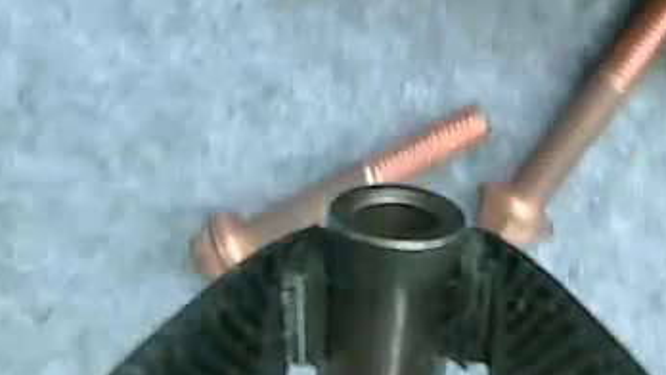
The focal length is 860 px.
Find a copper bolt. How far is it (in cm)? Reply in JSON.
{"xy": [230, 238], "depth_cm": 19.9}
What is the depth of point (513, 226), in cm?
19.3
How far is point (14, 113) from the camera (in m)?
0.203
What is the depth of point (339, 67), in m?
0.198
